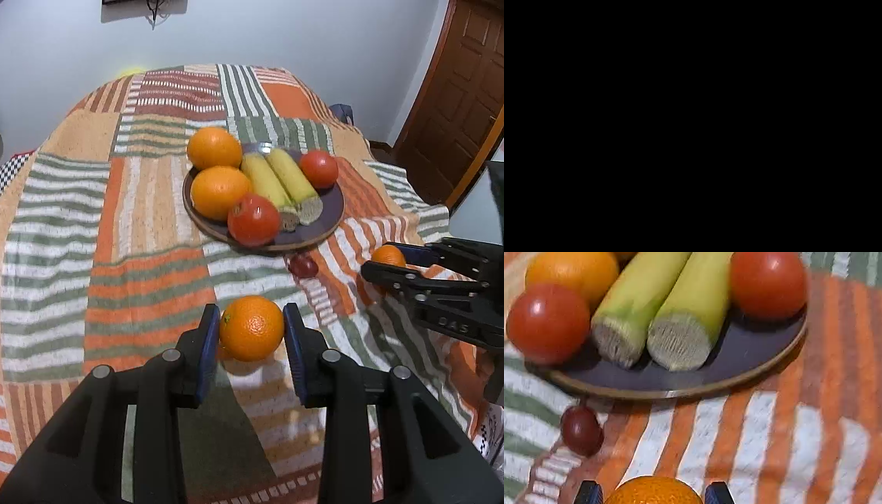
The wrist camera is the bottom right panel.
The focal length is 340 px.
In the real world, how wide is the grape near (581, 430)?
It measures about 2.0 centimeters.
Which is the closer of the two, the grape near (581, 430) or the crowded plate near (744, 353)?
Going with the grape.
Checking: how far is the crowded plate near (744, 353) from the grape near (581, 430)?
My estimate is 9.7 centimeters.
